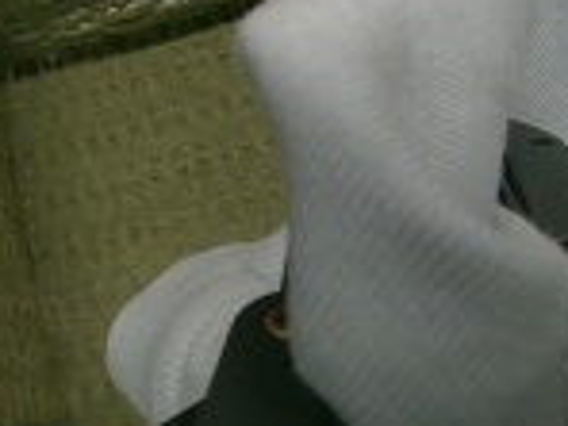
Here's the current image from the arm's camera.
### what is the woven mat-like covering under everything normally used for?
it's normally used to cover a floor or other surface.

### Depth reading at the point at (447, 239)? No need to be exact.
64 mm

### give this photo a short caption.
pale ribbed fabric held up close

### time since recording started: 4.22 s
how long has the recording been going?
it's been going for 4.22 s.

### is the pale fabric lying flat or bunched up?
it's bunched up and folded over, not lying flat.

